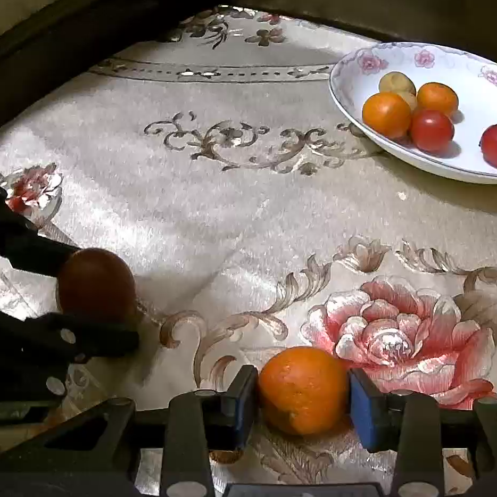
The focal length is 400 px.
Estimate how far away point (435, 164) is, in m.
0.20
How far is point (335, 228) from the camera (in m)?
0.21
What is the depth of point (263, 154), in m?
0.25
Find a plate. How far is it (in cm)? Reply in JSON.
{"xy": [494, 94], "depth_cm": 27.6}
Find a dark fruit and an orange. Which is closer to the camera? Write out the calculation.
Dark fruit: pixel (94, 281), depth ≈ 15.1 cm
Orange: pixel (301, 382), depth ≈ 12.3 cm
Depths: 12.3 < 15.1
Answer: orange
